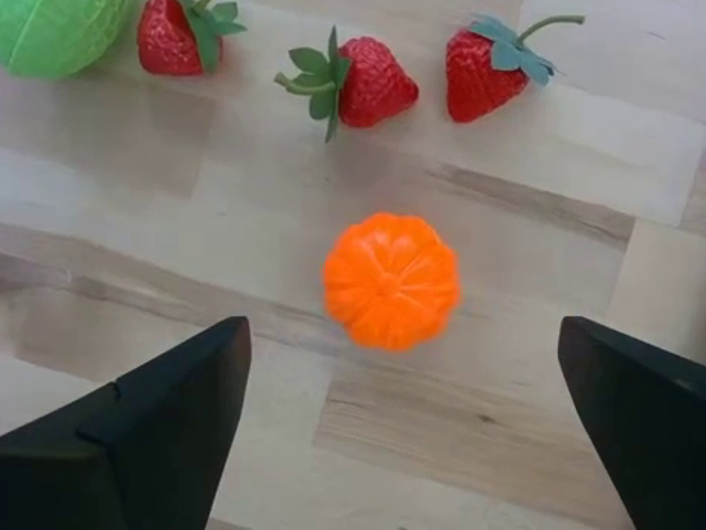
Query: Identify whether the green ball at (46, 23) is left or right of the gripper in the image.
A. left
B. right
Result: A
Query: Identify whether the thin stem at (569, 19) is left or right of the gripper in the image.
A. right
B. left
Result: A
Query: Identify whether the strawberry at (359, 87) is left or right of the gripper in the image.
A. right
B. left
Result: B
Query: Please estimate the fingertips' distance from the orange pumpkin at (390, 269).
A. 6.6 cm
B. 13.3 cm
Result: A
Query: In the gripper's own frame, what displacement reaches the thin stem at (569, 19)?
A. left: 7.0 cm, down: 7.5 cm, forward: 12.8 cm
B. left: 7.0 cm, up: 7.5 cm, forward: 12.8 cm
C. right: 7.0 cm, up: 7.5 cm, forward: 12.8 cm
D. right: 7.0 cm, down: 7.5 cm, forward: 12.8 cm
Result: C
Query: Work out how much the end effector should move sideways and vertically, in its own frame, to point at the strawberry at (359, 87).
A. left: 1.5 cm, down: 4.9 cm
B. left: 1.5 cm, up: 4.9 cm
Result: B
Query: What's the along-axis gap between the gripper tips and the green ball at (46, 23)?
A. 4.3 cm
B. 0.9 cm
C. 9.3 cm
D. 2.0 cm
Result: C
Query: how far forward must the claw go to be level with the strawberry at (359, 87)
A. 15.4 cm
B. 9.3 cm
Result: B
